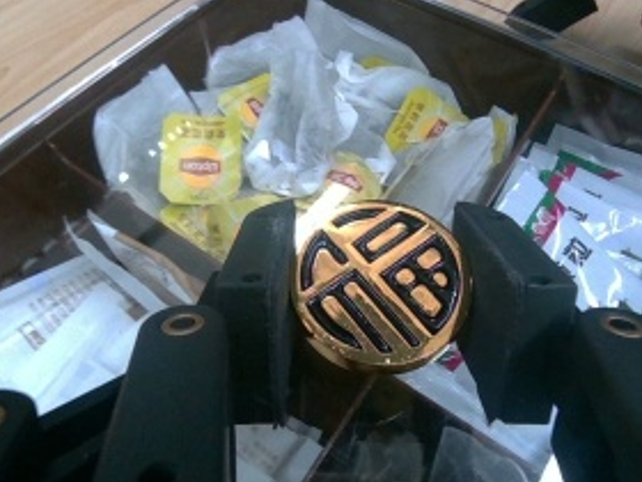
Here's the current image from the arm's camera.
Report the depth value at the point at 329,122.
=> 170mm
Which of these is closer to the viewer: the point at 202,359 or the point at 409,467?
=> the point at 202,359
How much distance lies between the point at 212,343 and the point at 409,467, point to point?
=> 76mm
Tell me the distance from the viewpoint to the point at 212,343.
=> 68mm
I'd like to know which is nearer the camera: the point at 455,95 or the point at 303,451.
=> the point at 303,451
